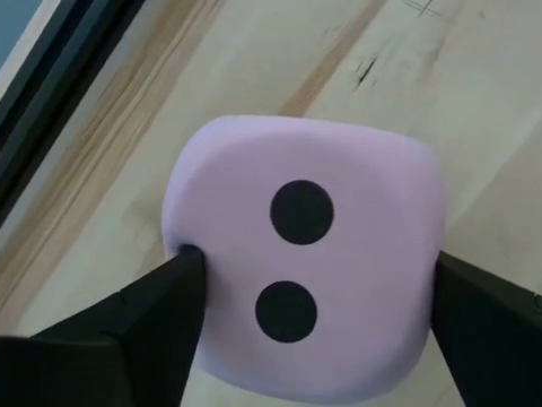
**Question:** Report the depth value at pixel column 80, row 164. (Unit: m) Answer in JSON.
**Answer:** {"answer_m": 0.141}

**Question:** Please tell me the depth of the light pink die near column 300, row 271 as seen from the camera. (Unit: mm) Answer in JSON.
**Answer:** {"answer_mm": 92}

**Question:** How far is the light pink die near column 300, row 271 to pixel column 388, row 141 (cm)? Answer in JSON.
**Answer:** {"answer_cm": 3.9}

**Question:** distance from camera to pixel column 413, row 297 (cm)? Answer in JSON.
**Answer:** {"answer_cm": 8.9}

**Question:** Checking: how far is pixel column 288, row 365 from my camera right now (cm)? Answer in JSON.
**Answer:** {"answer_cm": 9.5}

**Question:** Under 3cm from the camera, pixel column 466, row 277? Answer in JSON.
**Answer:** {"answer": false}

